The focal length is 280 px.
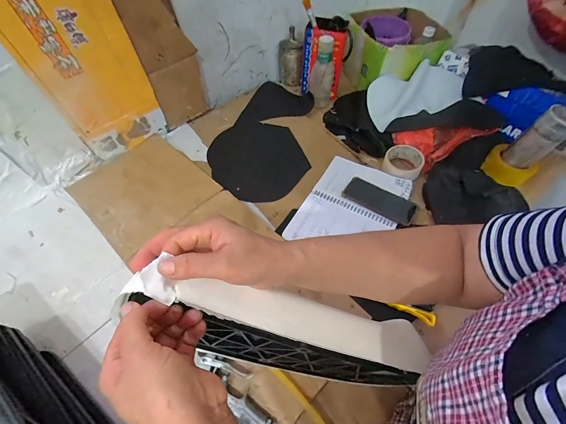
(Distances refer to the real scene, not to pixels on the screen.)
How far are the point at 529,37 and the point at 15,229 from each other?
1417mm

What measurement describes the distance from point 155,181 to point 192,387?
0.591 metres

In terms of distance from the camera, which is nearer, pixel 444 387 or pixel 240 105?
pixel 444 387

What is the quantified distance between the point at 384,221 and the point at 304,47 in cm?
54.5

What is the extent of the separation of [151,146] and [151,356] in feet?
2.264

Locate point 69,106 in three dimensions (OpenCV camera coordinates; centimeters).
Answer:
(-46.6, -23.1, 62.0)

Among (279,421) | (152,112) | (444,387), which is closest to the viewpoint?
(444,387)

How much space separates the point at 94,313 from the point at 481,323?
0.614 m

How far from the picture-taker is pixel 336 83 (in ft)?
2.878

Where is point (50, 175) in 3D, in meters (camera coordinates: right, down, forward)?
(-0.552, -0.087, 0.672)

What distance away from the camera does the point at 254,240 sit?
0.258 m

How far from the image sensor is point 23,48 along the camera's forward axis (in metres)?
0.517

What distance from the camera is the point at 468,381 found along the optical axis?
0.648 ft

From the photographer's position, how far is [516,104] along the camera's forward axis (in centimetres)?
74.8

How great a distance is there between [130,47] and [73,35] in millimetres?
97

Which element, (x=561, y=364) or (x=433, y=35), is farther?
(x=433, y=35)

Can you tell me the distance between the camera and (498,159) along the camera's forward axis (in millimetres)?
727

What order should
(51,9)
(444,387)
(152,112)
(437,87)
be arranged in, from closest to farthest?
1. (444,387)
2. (51,9)
3. (152,112)
4. (437,87)

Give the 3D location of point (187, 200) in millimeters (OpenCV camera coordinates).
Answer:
(-225, -27, 666)

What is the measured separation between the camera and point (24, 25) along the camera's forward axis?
1.635 feet

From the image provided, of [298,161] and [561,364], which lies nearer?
[561,364]

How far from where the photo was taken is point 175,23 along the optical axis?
641mm

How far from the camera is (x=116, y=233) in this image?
0.625m
